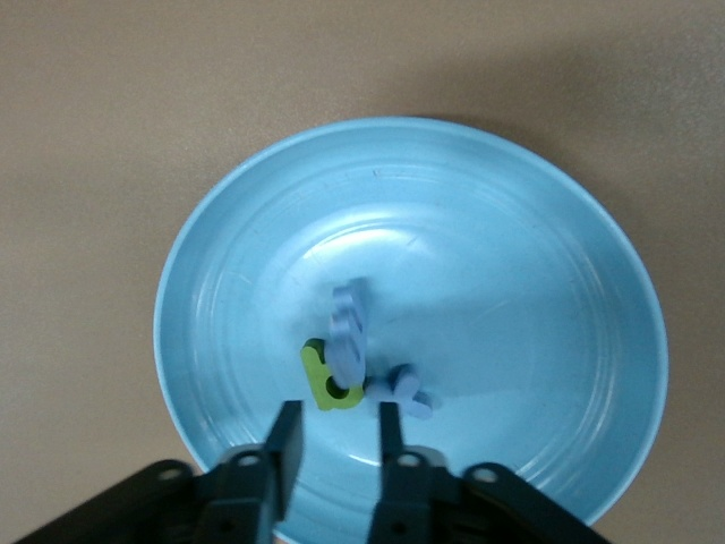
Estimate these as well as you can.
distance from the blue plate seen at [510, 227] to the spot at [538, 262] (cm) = 1.8
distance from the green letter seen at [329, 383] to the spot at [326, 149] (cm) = 10.1
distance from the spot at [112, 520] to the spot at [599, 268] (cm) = 16.1
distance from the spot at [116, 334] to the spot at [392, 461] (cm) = 16.9
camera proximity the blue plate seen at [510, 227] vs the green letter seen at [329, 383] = blue plate
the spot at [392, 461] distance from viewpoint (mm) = 119
